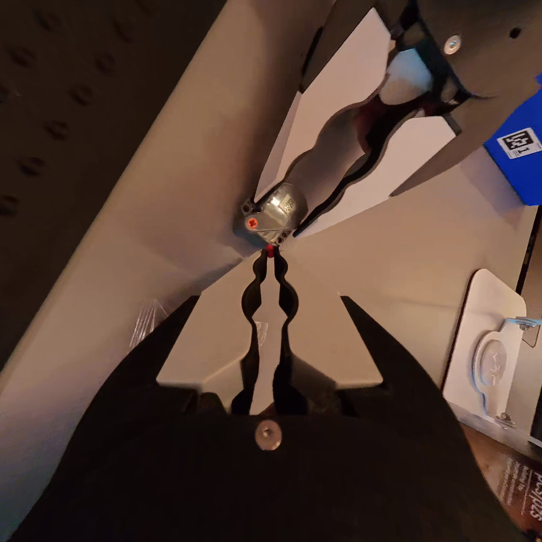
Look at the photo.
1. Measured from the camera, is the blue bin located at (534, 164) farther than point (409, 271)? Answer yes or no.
yes
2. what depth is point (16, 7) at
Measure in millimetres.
107 millimetres or so.
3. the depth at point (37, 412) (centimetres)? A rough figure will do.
The camera is 13 centimetres from point (37, 412).
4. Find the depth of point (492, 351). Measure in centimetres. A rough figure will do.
31 centimetres from the camera.
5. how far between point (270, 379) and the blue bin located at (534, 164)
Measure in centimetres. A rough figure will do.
The distance is about 42 centimetres.
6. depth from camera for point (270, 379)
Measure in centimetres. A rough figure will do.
Roughly 19 centimetres.
